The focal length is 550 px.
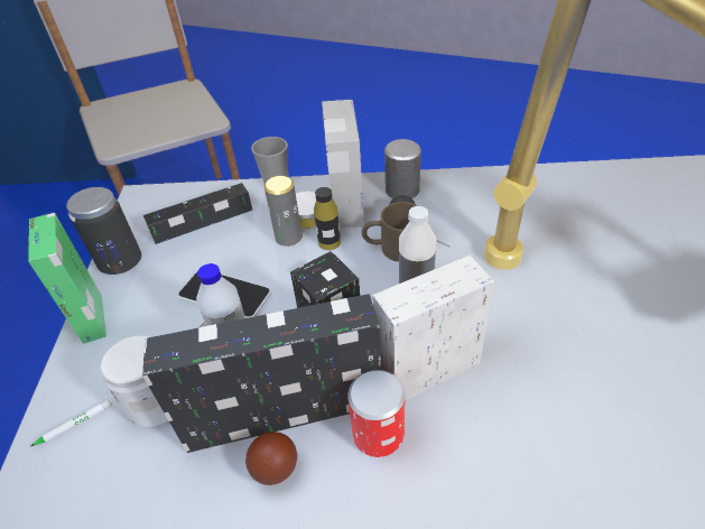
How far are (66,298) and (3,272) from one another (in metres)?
1.538

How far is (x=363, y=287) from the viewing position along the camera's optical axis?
993 millimetres

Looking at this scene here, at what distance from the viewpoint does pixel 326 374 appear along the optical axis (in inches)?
28.91

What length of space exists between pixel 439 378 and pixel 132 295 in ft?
1.850

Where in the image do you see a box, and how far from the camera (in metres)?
[197,213], 1.107 metres

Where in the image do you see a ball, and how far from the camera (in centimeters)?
(271, 458), 71.1 centimeters

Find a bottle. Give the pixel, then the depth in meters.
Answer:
(416, 246), 0.855 meters

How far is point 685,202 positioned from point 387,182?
63.6 cm

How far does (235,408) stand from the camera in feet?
2.437

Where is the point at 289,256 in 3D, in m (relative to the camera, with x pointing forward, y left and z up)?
(1.062, 0.117, 0.016)

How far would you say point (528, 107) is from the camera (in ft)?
2.580

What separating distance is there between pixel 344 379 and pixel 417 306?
5.76 inches

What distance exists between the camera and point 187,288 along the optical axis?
1006 mm

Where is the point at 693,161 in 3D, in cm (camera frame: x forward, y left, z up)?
(120.7, -79.1, 23.8)

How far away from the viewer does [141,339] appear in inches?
31.22

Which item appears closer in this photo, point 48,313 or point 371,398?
point 371,398

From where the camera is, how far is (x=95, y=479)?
777 millimetres

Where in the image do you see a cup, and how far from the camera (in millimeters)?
[272, 161], 1143 millimeters

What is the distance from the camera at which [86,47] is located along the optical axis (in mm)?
1968

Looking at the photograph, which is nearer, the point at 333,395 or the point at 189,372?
the point at 189,372

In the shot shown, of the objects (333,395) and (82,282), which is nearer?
(333,395)
